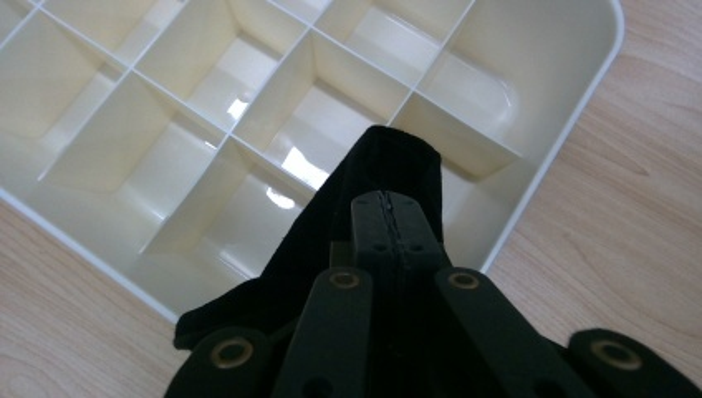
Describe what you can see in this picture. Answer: A dark gripper is holding a piece of black fabric over a cream-coloured organizer divided into compartments. The compartments in view look empty apart from the fabric hanging over some of them. The organizer sits on a light wood-grain surface.
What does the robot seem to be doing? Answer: Putting an item into, or taking it out of, a divided organizer
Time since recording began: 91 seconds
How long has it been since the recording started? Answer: 91 seconds
Looking at this photo, what's the depth of the spot at pixel column 192, row 73? No need to be exact. Reply in plain English. Answer: The spot at pixel column 192, row 73 appears at a camera distance of 8 in.
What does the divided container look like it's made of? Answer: It looks like it's made of smooth, shiny plastic.
Need depth of the tray at pixel column 580, row 106 from the camera. No need to be exact. Reply in plain English. Answer: The tray at pixel column 580, row 106 is at a depth of 5 in.
